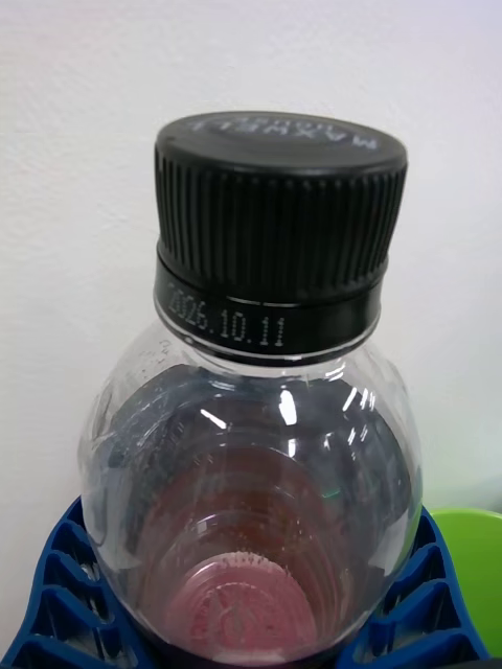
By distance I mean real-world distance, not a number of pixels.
what is distance between pixel [42, 309] and pixel [53, 244]
Tell me briefly.
About 0.03 m, straight-line.
Farther one, pixel [449, 376] or pixel [18, 409]? Tell me briefly.
That's pixel [449, 376].
Ranking pixel [433, 375] and pixel [474, 58] by distance from the camera, which comes out farther? Tell me briefly.
Pixel [433, 375] is deeper.
Along the viewing direction, how far away is pixel [42, 309]? Tell me briefly.
Estimated at 0.18 m.
Depth to pixel [398, 118], please. Tell me briefly.
I'd say 0.21 m.
